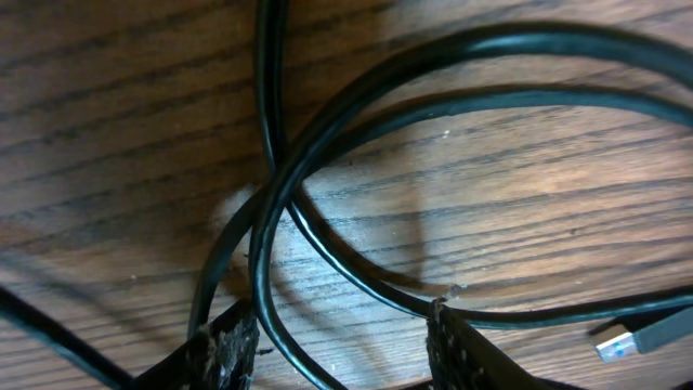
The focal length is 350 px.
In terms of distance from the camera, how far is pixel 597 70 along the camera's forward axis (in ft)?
0.245

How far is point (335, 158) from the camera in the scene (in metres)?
0.077

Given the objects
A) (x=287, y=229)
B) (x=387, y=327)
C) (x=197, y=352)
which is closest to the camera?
(x=197, y=352)

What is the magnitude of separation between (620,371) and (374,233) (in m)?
0.140

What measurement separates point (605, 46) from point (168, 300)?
4.68 inches

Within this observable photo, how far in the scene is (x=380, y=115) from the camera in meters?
0.073

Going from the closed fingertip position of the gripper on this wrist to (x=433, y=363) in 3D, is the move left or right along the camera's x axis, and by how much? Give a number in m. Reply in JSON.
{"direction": "right", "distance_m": 0.023}

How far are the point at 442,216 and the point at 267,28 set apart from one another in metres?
0.059

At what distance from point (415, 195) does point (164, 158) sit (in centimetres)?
5.7

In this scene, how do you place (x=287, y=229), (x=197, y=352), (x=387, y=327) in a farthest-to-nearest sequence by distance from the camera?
(x=387, y=327)
(x=287, y=229)
(x=197, y=352)

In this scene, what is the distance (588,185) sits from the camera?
0.300 feet

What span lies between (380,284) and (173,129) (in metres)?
0.065

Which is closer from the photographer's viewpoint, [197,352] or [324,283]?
[197,352]

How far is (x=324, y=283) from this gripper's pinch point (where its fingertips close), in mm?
11

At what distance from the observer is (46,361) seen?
101 mm

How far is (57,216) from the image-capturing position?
7.7 cm

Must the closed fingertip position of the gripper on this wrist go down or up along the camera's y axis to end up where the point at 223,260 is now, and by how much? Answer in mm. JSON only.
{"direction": "up", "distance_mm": 18}

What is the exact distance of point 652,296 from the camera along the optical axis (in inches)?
4.78

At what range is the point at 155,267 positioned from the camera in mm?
87

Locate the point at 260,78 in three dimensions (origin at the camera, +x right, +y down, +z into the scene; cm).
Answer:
(-1.6, -2.2, 6.6)

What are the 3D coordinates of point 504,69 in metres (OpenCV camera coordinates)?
(0.032, -0.026, 0.072)

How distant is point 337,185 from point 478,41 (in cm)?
4.1

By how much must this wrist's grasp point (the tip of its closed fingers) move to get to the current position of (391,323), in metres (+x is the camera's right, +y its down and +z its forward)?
(0.015, 0.007, 0.016)

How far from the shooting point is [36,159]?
0.069 meters

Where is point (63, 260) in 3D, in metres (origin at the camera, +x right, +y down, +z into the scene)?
(-0.068, 0.015, 0.083)
